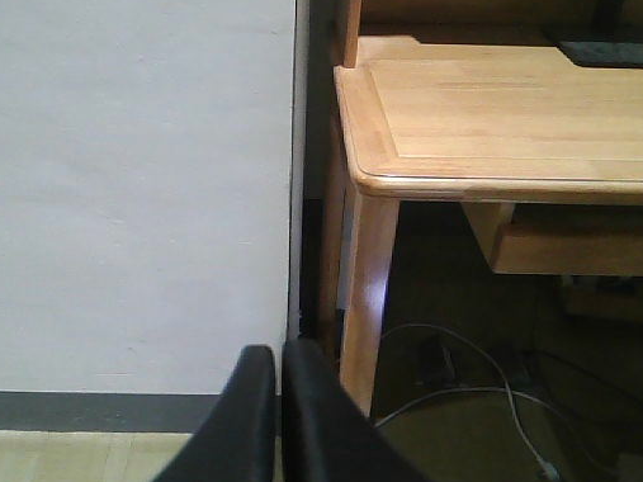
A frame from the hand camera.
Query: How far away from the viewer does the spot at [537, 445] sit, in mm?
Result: 1301
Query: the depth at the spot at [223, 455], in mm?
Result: 79
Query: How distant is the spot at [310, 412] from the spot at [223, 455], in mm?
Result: 16
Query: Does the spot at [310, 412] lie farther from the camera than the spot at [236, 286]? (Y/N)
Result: N.
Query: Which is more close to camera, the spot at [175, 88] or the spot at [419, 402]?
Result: spot at [175, 88]
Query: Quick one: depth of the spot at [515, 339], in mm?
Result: 1550
